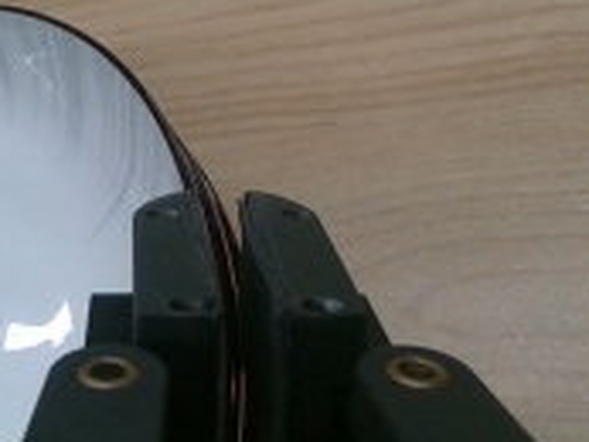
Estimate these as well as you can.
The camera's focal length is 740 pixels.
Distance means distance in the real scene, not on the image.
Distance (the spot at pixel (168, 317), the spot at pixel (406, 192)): 8.9 cm.
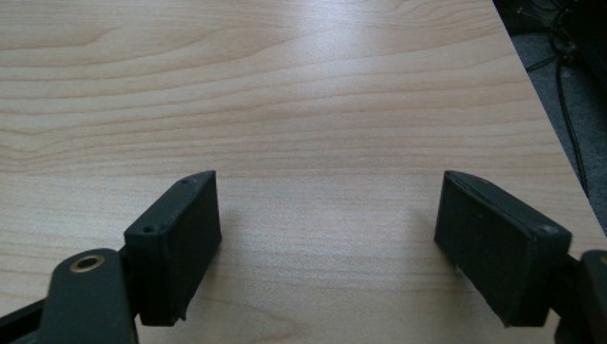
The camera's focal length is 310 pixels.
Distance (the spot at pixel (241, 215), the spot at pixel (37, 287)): 6.5 cm.
